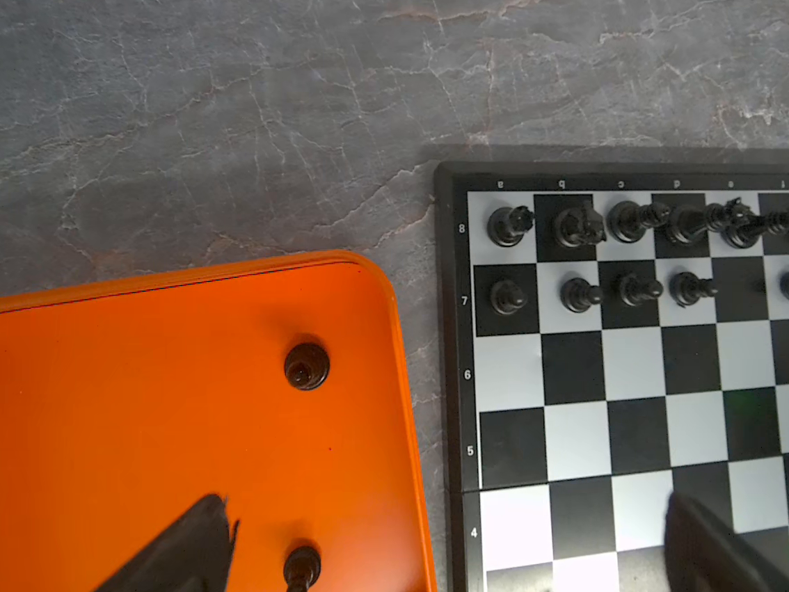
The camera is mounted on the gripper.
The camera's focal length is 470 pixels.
Prompt: Which way should the wrist camera pan, right or left, to push the orange tray located at (10, 435) out of the image soonest?
Response: right

Prompt: To slip past the board located at (753, 400) without contact, should the gripper travel along the left or right part of the frame?
Response: left

